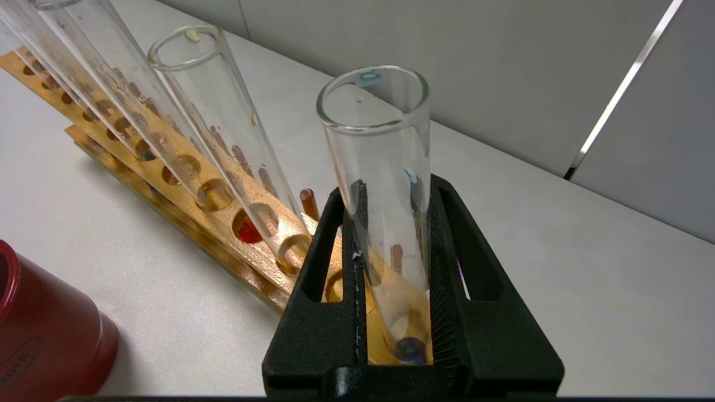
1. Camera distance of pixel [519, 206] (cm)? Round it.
about 28cm
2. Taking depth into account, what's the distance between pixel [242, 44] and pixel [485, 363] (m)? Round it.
about 0.48m
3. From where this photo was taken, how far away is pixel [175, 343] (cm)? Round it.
about 23cm
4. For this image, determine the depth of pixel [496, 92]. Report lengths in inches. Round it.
about 11in
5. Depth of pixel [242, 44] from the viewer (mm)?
about 455mm
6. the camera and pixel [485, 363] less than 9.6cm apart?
yes
